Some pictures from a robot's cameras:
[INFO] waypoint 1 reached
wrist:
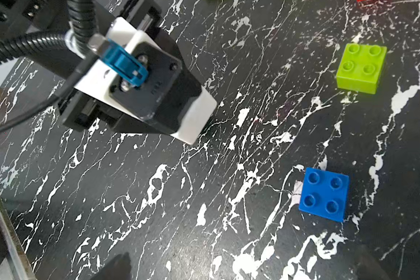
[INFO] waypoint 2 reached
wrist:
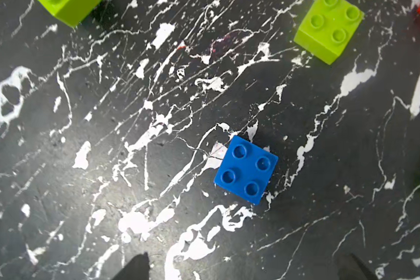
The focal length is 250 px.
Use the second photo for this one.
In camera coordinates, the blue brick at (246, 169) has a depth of 15.5 centimetres.
